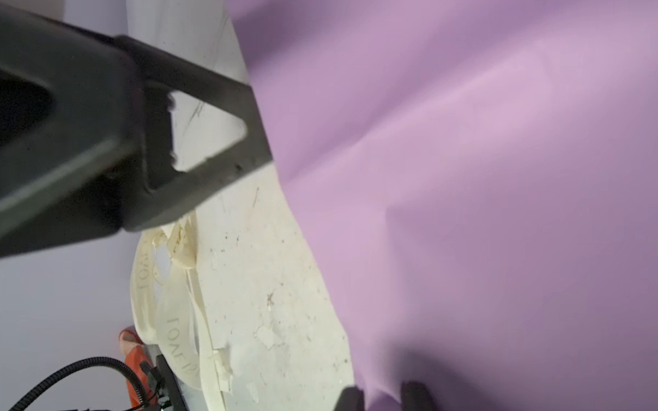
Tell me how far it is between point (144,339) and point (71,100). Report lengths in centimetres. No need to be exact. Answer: 35cm
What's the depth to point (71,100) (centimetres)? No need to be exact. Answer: 7cm
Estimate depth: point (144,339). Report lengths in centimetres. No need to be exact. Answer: 37cm
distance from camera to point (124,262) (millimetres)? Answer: 675mm
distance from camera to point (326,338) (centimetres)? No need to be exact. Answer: 14cm
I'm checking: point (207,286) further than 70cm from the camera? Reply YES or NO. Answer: NO
